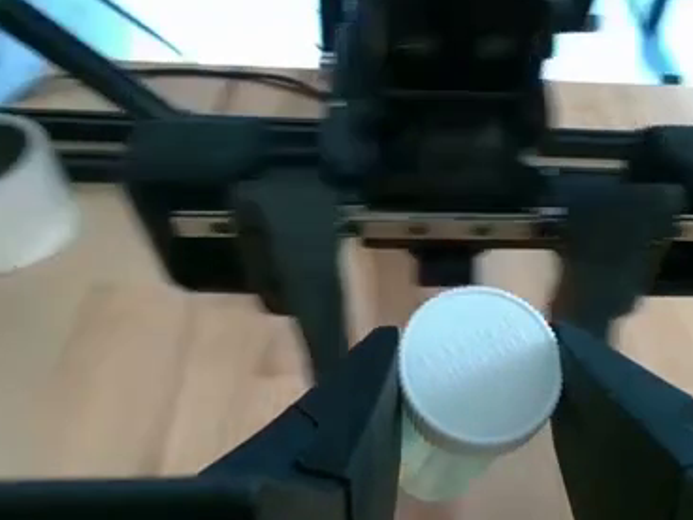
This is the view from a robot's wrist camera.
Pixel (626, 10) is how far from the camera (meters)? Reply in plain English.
2.526 metres or so.
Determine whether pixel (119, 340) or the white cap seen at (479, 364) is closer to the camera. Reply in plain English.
The white cap seen at (479, 364), it seems.
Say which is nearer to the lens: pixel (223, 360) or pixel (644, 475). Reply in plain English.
Closer: pixel (644, 475)
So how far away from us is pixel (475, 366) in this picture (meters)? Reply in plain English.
Around 0.090 metres.
